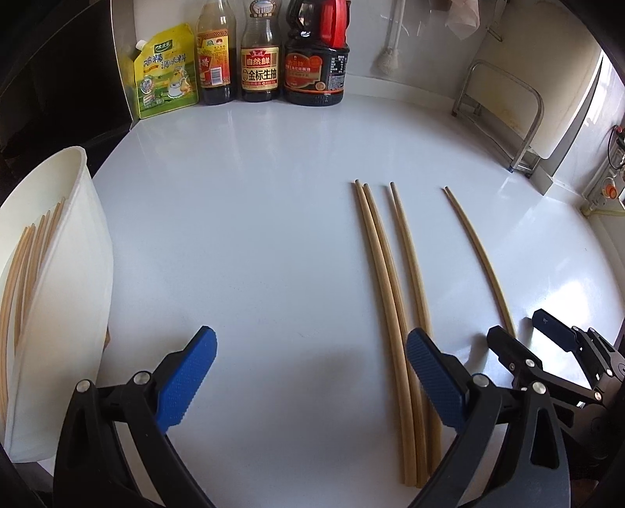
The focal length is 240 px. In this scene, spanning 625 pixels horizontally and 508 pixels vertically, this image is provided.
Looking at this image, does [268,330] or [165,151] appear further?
[165,151]

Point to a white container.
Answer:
(66,273)

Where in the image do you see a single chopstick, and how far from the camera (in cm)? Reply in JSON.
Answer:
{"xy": [485, 262], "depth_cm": 17.5}

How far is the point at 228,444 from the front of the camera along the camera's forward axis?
0.316 feet

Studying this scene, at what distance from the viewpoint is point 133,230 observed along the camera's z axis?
6.59 inches

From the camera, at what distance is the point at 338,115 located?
0.999 ft

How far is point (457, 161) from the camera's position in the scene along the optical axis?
10.67 inches

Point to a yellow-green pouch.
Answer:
(166, 72)

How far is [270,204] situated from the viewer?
0.190 meters

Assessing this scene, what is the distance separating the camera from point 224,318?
0.448 ft

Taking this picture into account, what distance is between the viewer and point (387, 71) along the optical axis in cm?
33.7

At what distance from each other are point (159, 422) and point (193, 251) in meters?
0.129

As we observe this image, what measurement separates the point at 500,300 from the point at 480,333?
43 mm

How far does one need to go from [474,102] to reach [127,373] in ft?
2.389

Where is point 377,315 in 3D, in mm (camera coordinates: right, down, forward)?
(41, 34, 145)

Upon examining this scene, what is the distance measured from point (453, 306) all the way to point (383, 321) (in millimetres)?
60

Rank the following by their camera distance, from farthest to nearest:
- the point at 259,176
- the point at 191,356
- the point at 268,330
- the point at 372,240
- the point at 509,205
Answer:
the point at 509,205 → the point at 259,176 → the point at 372,240 → the point at 268,330 → the point at 191,356

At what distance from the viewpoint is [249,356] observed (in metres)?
0.126

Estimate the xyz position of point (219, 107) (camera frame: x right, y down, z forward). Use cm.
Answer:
(-15.3, -25.5, 31.3)

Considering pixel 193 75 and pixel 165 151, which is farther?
pixel 193 75
